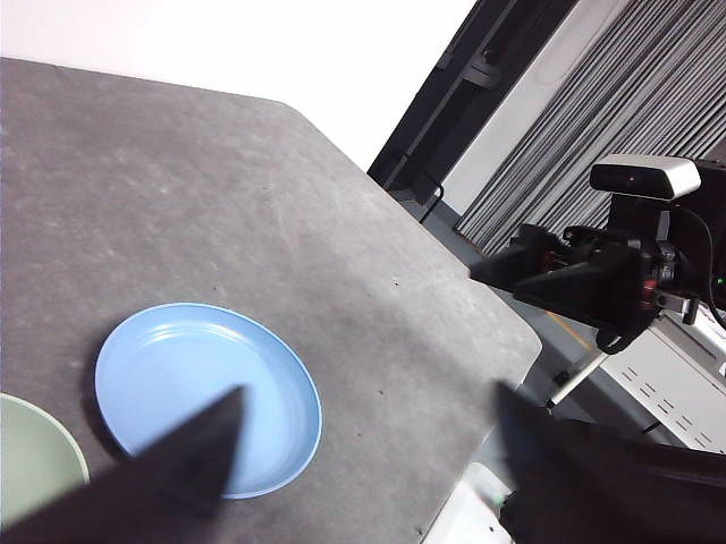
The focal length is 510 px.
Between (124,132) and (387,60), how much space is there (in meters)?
0.867

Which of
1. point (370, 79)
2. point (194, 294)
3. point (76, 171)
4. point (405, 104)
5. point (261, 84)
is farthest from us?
point (405, 104)

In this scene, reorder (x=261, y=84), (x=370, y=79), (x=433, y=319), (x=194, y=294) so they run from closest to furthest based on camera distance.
1. (x=194, y=294)
2. (x=433, y=319)
3. (x=261, y=84)
4. (x=370, y=79)

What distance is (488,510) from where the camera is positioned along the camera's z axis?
1.840ft

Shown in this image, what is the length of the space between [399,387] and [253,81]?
29.98 inches

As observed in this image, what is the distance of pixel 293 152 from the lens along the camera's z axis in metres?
1.001

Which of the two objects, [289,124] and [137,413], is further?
[289,124]

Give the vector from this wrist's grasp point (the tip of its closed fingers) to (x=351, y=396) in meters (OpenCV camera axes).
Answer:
(-0.024, 0.109, 0.453)

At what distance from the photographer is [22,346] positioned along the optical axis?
0.403m

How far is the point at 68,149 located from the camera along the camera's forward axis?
615 millimetres

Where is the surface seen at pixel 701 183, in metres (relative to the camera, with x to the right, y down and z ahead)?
(0.216, -0.059, 0.339)

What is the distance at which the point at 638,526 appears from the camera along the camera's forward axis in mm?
68

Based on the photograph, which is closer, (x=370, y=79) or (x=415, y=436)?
(x=415, y=436)

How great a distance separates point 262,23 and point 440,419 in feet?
2.677

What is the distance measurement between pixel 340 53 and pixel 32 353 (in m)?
1.035

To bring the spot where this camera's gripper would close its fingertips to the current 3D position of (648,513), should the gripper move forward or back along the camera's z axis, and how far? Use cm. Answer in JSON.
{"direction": "back", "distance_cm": 5.4}

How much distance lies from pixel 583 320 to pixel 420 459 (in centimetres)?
28.7

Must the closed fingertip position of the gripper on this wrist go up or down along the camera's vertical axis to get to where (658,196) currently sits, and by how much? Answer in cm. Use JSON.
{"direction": "up", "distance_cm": 7.9}

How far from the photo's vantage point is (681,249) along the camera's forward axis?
354 millimetres

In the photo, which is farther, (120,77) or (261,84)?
(261,84)

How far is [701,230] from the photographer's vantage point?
337 mm

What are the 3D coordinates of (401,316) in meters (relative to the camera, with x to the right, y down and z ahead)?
(0.044, 0.066, 0.766)

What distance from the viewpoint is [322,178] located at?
38.80 inches

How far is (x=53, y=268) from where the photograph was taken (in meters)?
0.476

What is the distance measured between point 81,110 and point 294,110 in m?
0.566

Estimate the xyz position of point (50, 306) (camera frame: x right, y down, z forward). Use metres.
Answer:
(-0.275, 0.029, 0.444)

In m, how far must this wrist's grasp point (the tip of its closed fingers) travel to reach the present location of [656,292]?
0.286
